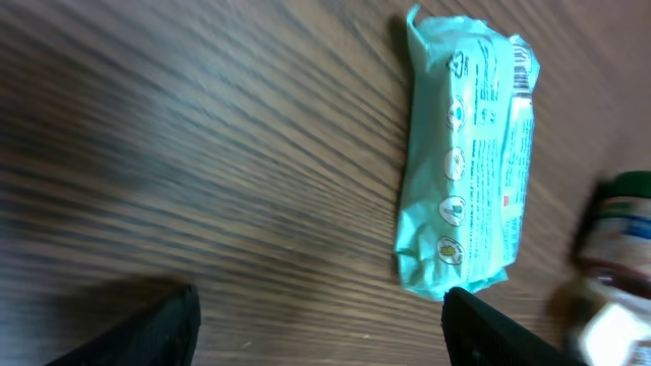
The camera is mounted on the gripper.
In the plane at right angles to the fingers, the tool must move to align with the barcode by 8 cm right and 6 cm up.
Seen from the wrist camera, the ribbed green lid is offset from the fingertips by 25 cm right.
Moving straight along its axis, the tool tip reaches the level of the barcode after 8 cm.
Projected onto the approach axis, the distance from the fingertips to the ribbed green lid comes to 17 cm.
